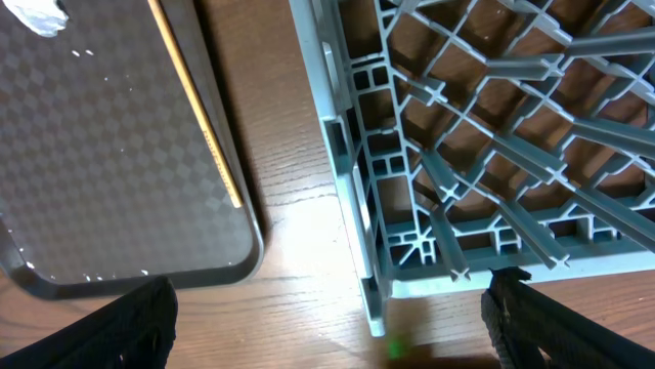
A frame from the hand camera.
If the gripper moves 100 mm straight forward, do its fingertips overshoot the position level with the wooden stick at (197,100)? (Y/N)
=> N
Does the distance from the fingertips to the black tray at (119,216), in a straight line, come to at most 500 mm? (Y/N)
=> Y
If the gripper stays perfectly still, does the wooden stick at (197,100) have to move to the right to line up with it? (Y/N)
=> Y
